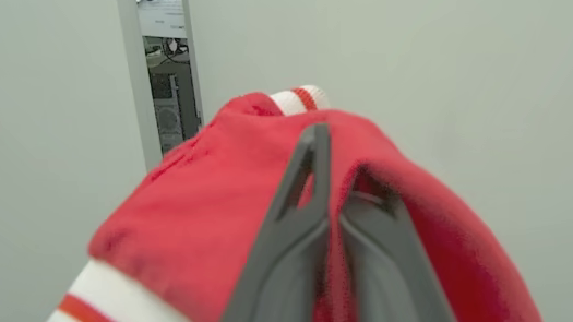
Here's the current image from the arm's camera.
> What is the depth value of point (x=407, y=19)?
Estimated at 24.3 inches.
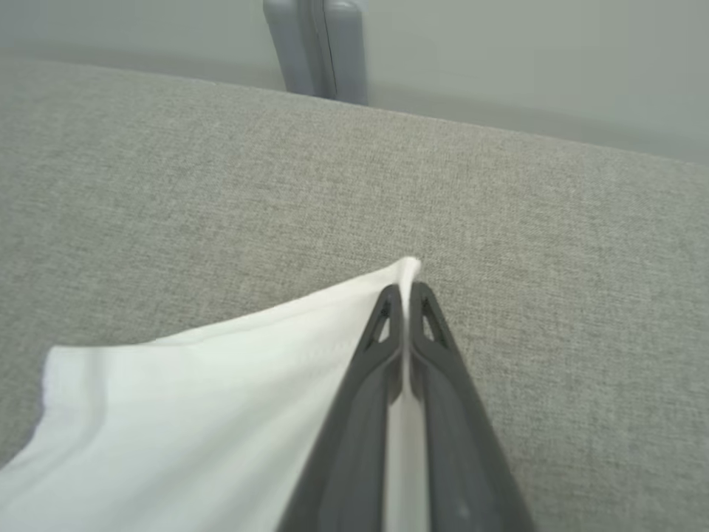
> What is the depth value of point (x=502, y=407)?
Estimated at 4.5 inches.
